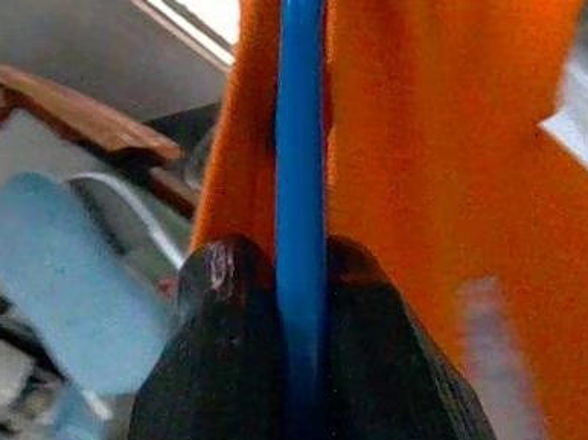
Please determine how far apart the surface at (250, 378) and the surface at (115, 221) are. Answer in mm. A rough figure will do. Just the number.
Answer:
973
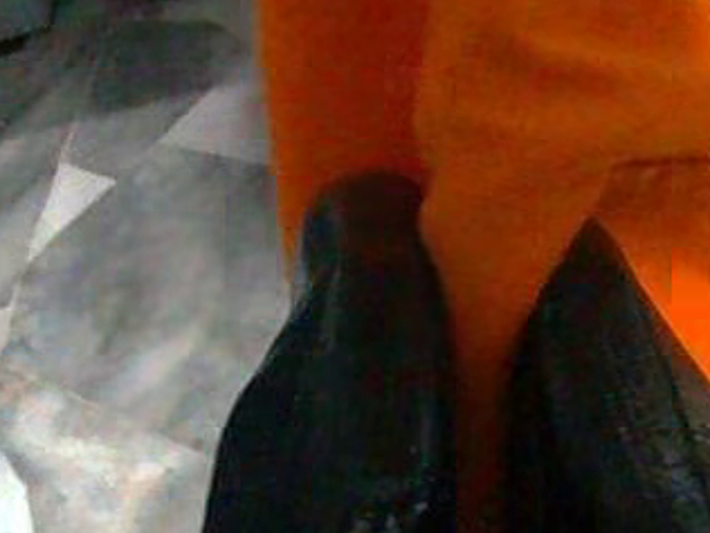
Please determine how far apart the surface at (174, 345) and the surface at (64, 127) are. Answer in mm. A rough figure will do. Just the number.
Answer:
364
